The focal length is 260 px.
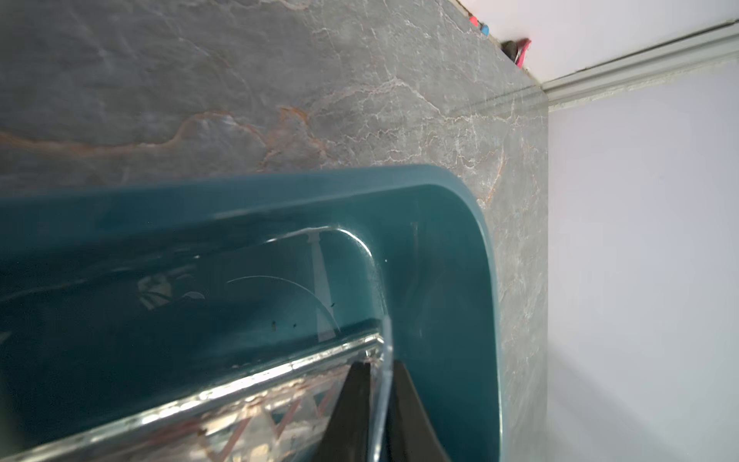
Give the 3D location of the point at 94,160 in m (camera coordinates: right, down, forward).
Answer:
(-0.078, -0.018, 0.073)

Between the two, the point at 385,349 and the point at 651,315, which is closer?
the point at 385,349

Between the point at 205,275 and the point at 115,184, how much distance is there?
0.035 m

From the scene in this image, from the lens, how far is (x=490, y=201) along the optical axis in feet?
0.882

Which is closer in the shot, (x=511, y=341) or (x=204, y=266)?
(x=204, y=266)

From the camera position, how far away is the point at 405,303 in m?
0.142

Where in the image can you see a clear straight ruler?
[239, 399]

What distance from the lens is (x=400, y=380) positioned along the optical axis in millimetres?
81

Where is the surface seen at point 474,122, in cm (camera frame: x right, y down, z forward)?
(9.5, -9.1, 23.9)

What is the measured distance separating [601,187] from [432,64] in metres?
0.405

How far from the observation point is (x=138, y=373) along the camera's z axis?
0.077m

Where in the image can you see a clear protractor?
(289,302)

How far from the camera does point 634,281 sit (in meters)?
0.405

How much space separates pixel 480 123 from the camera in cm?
24.5

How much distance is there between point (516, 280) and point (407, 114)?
267 mm

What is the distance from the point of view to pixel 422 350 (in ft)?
0.464

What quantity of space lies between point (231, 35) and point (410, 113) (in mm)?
108

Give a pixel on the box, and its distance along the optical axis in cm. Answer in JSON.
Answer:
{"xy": [459, 188], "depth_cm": 8.7}

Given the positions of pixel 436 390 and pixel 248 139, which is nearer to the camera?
pixel 248 139

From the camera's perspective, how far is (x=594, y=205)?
1.401 feet
